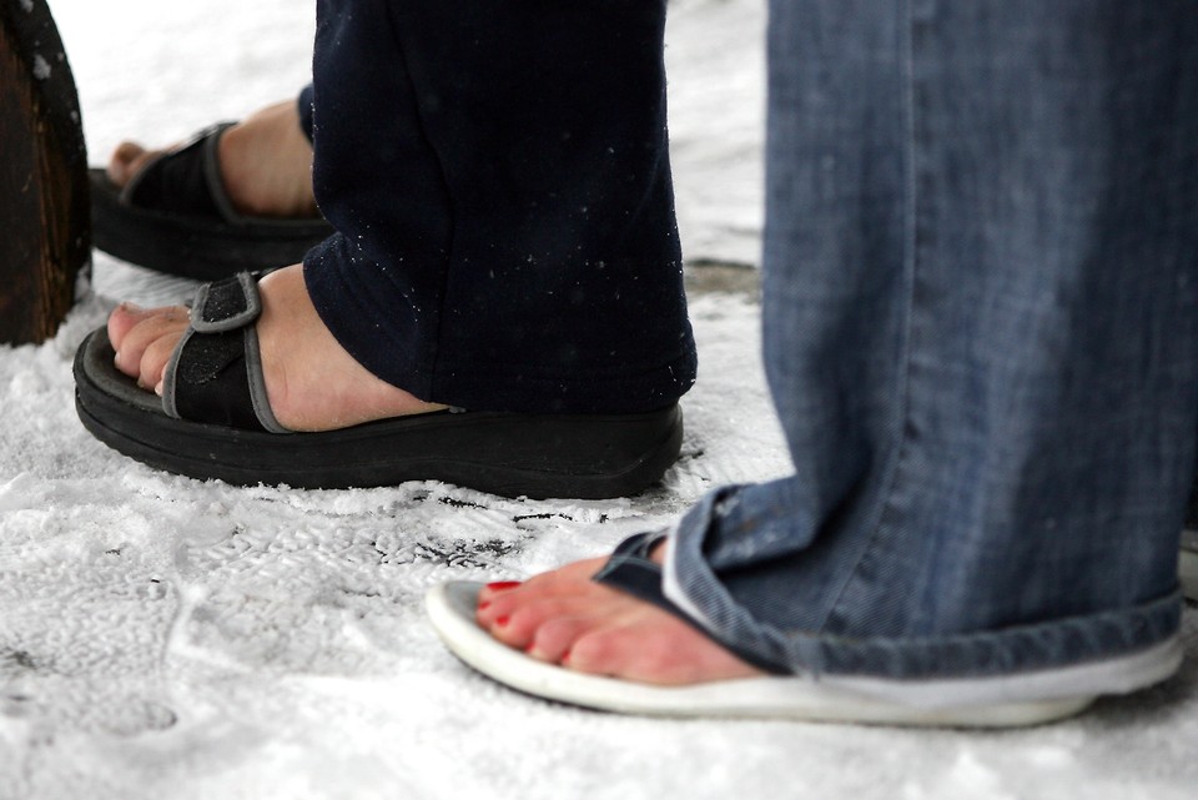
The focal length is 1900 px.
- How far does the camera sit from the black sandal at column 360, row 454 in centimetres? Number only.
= 83.6
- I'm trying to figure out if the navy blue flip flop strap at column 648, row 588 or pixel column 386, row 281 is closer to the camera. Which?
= navy blue flip flop strap at column 648, row 588
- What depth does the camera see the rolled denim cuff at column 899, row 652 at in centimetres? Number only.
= 62.4
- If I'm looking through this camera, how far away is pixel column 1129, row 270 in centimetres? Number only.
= 58.8
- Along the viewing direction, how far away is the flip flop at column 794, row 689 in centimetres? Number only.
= 64.3
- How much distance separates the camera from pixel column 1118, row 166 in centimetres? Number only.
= 57.5
